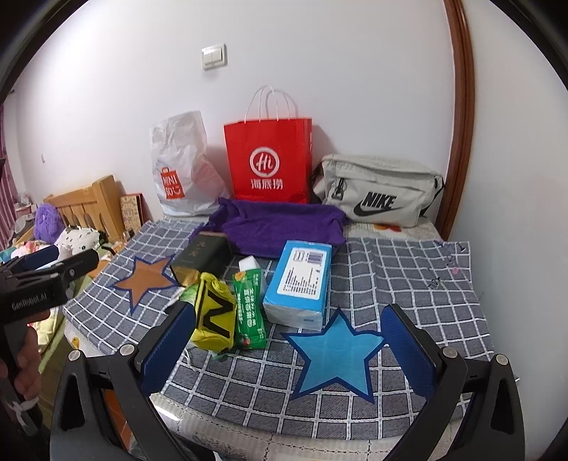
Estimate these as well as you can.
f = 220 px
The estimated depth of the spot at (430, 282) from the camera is 365 mm.
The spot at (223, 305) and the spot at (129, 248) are 475 mm apart.
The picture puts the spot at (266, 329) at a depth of 329 mm.
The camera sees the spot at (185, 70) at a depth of 525 mm.
